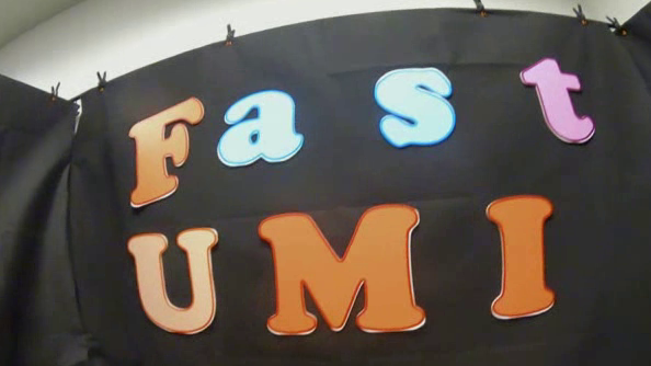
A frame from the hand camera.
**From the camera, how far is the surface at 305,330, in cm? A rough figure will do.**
approx. 75 cm

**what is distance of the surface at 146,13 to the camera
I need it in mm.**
approx. 1383 mm

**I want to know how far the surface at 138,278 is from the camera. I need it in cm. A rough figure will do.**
approx. 92 cm

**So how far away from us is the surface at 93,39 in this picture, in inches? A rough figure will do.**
approx. 56 in

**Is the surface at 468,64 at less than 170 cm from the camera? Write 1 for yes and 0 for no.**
1

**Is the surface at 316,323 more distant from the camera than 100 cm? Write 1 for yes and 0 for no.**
0

